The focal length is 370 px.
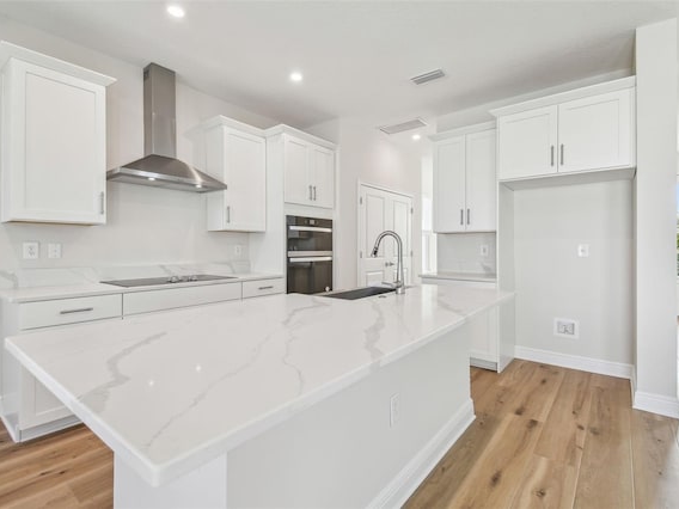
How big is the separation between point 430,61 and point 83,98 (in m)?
2.60

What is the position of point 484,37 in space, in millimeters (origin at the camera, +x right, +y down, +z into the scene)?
(1057, -1578, 2687)

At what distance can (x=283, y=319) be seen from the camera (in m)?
1.40

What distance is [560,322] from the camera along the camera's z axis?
3.42 m

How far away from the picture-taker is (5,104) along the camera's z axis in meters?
2.40

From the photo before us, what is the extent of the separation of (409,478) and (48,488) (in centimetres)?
168

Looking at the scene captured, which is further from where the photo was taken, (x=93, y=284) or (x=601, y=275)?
(x=601, y=275)

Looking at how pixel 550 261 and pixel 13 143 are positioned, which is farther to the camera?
pixel 550 261

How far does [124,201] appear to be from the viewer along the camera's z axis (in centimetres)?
305

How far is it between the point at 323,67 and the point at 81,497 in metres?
3.24

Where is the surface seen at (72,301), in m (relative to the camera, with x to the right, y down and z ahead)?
(-1.62, 0.29, 2.25)

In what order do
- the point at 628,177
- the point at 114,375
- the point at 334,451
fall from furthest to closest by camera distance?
the point at 628,177 > the point at 334,451 > the point at 114,375

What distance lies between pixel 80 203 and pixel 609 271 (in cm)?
420

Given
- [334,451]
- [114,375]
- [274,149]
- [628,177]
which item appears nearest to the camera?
[114,375]

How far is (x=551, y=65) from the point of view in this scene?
3065mm

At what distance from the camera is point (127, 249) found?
3.06 meters

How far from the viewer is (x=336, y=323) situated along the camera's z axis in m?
1.33

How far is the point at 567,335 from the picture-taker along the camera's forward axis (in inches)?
134

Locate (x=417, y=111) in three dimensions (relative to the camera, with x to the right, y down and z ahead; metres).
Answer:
(0.87, -1.59, 4.11)

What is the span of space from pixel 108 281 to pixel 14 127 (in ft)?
3.85

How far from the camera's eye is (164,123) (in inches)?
126

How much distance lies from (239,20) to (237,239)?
2029mm
